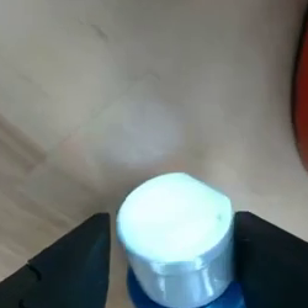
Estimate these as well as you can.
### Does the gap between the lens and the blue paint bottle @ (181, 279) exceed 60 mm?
yes

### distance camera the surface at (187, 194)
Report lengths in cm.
9.9 cm

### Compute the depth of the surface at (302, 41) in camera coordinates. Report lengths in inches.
3.8 in

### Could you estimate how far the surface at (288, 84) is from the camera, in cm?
10.3 cm

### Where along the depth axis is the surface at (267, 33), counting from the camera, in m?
0.093 m

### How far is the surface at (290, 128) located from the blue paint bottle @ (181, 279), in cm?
5.3 cm

